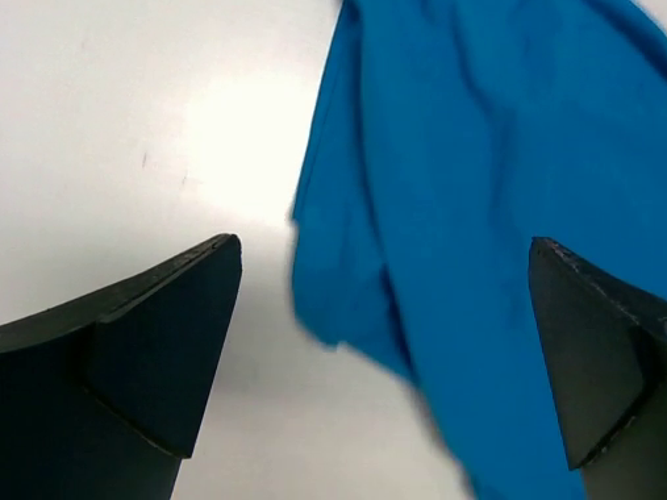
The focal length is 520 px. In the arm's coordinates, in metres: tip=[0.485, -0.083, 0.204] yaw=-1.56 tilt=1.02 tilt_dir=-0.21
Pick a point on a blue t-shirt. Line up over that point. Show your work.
Blue t-shirt: pixel (542, 171)
Going straight down, the gripper lands at: (299, 242)
Offset right in the image ≈ 0.172 m
Offset up in the image ≈ 0.050 m
Image right, in the arm's axes = (cos(yaw), sin(yaw)) = (cos(-1.56), sin(-1.56)) = (0.011, -1.000)
Image up, in the arm's axes = (-sin(yaw), cos(yaw)) = (1.000, 0.011)
Move = offset right · image right + offset up · image up = 0.172 · (0.011, -1.000) + 0.050 · (1.000, 0.011) = (0.052, -0.171) m
New position = tip + move = (0.485, -0.083) + (0.052, -0.171) = (0.537, -0.254) m
Length of the move = √(0.052² + (-0.171)²) = 0.179 m
Lined up to begin with (within 0.02 m)? 0.179 ≥ 0.02, so no
